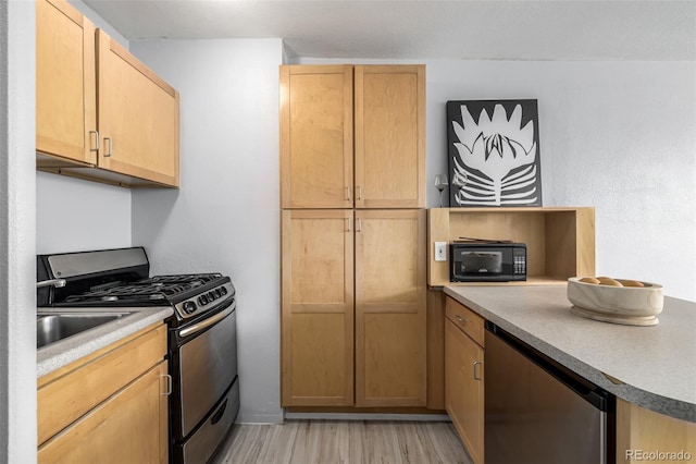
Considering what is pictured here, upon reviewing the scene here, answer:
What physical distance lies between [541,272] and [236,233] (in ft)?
7.27

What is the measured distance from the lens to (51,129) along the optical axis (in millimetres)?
1356

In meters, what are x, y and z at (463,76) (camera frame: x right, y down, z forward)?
(0.89, -1.19, 2.80)

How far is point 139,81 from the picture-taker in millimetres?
1954

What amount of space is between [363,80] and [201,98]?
42.4 inches

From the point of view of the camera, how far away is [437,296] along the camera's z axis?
7.84ft

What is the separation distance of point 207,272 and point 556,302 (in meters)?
2.05

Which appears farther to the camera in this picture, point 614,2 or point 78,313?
point 614,2

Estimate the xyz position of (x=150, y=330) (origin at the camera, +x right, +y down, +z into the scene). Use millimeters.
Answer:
(-817, 407, 1511)

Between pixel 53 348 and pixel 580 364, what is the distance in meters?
1.49

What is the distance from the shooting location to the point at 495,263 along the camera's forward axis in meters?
2.34

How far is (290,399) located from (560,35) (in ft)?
9.78

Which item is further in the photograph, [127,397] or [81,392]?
[127,397]

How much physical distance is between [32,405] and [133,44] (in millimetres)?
2632

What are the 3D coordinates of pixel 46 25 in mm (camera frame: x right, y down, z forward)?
(-1114, -761, 1348)

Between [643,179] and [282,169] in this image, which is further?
[643,179]

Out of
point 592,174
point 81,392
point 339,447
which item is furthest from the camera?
point 592,174

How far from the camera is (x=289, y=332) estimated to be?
2.37 m

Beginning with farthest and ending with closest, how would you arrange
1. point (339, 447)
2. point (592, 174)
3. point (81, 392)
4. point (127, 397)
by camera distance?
1. point (592, 174)
2. point (339, 447)
3. point (127, 397)
4. point (81, 392)

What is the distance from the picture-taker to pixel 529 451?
125 centimetres

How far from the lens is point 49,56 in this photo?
4.46ft

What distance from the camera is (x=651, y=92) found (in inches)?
111

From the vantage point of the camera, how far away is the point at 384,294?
7.79ft
